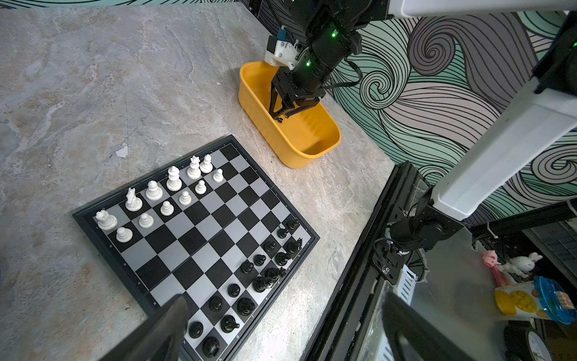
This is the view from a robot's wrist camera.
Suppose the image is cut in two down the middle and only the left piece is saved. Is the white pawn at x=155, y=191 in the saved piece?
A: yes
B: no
A
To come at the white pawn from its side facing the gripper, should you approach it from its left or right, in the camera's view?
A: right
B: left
A
